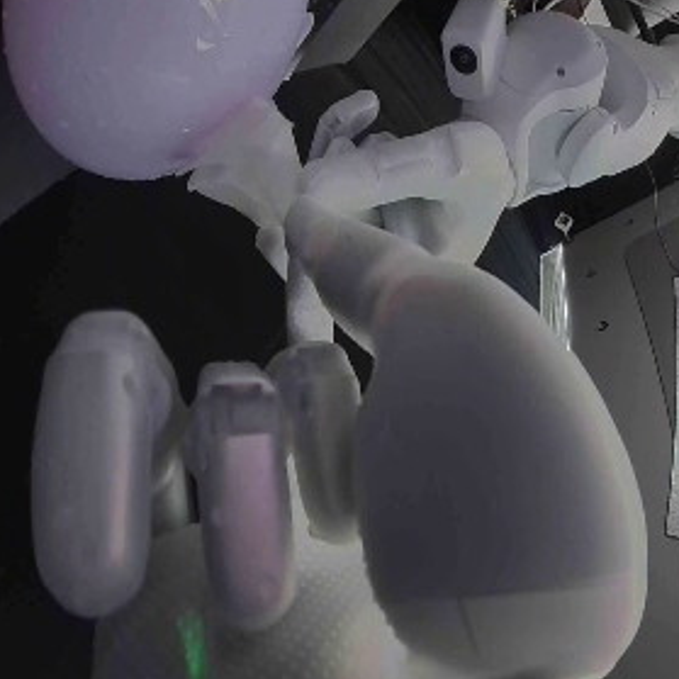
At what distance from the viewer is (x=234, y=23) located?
0.104 m

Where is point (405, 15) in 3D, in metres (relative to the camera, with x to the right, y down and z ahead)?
(0.417, -1.800, 1.813)

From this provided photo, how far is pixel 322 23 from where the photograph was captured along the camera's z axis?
0.416m

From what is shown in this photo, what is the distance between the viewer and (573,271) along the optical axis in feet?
7.479

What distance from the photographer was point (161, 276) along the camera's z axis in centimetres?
61.9

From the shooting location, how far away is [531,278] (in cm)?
237.2

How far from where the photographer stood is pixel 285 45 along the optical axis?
0.134 m

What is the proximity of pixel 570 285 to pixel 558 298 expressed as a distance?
15.6 cm

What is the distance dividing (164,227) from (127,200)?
0.093 metres

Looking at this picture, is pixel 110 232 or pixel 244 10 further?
pixel 110 232

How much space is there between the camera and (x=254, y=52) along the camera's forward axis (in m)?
0.121

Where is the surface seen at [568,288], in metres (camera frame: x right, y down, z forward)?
(1.836, -0.329, 2.222)

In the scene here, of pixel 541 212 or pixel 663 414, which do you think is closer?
pixel 663 414

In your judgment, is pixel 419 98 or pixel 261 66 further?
pixel 419 98

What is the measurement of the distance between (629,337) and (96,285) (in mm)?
2461

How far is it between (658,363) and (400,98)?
183.0 centimetres

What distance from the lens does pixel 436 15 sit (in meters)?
1.912
